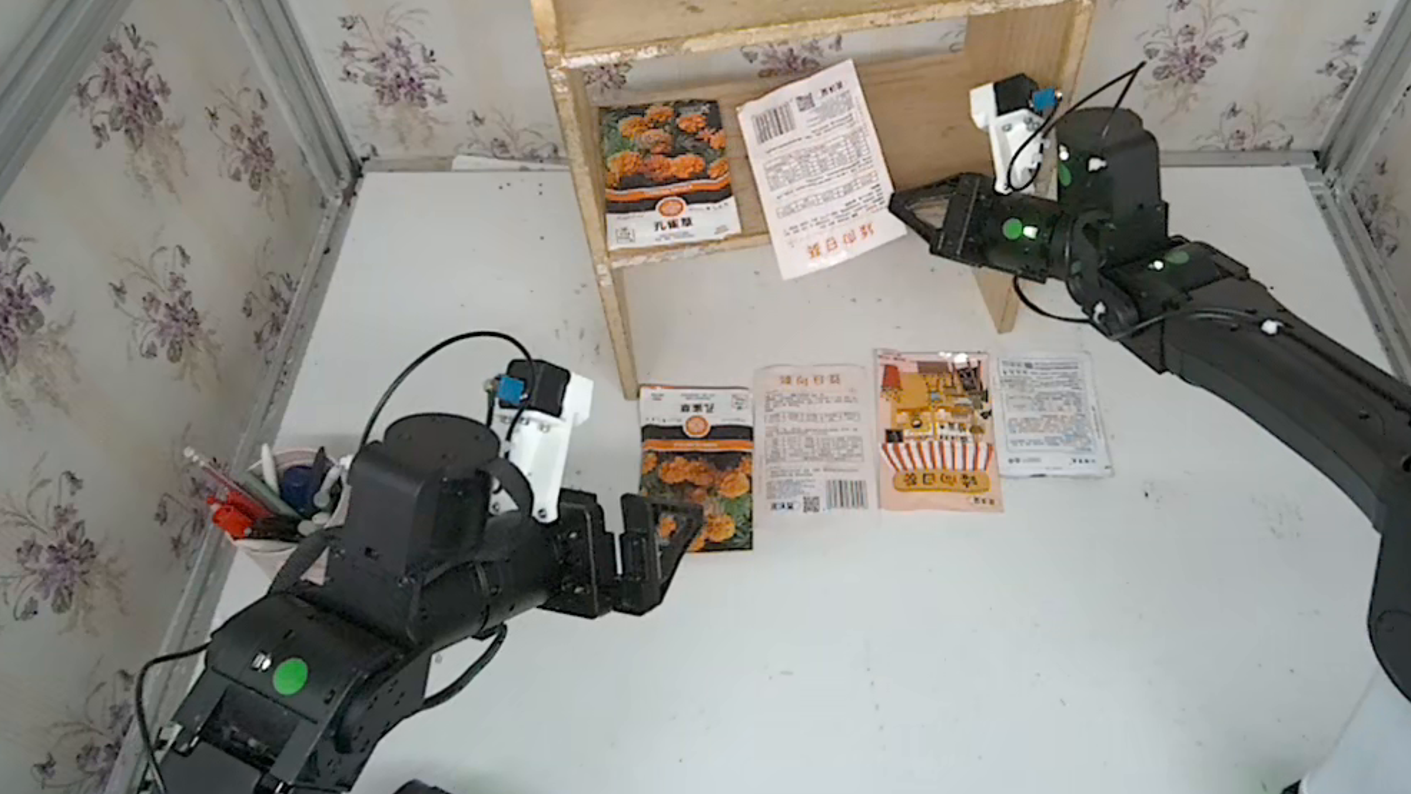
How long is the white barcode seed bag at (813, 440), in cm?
15.6
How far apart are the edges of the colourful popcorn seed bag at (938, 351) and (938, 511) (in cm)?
16.4
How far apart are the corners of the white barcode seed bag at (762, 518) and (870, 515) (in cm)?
9.9
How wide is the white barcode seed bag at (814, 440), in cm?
10.9
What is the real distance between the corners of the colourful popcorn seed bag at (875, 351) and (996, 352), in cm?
12.2
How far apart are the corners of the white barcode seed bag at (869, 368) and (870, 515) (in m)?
0.15
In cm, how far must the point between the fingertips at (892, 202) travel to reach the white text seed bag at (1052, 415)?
30.3
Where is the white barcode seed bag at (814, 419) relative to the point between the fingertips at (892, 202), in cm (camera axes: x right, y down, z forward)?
-6.2, 20.1, 15.7
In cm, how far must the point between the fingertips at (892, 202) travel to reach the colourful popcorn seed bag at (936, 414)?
25.8
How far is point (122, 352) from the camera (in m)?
0.89
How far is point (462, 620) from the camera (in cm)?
54.8
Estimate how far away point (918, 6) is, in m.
0.74
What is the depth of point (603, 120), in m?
0.96
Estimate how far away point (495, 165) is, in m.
1.25
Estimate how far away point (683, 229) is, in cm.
87.8
